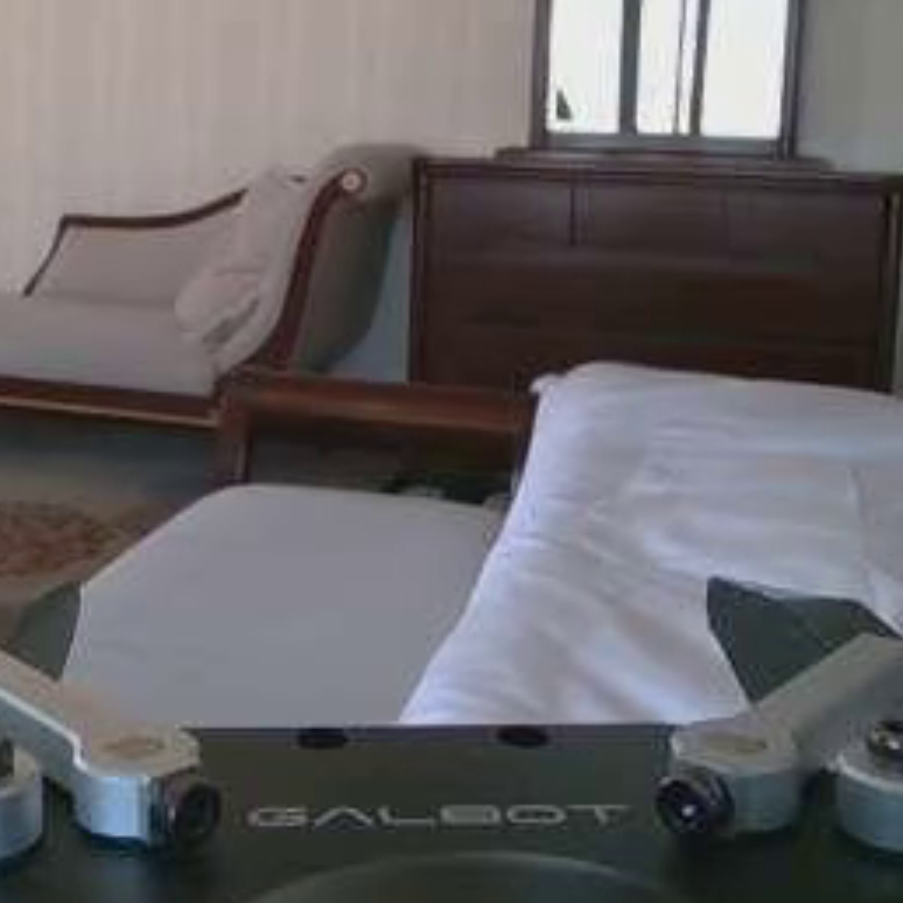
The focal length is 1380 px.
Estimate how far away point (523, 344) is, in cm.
339.8
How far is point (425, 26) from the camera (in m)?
3.878
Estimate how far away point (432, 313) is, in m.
3.461
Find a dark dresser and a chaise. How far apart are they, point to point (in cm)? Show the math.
Dark dresser: at (656, 267), depth ≈ 329.1 cm
Chaise: at (36, 327), depth ≈ 368.1 cm
Offset in the image plane ≈ 156.5 cm
Depth offset = 368.1 - 329.1 = 39.0 cm
Total distance = √(offset in the image plane² + depth offset²) = √(156.5² + 39.0²) = 161.3 cm
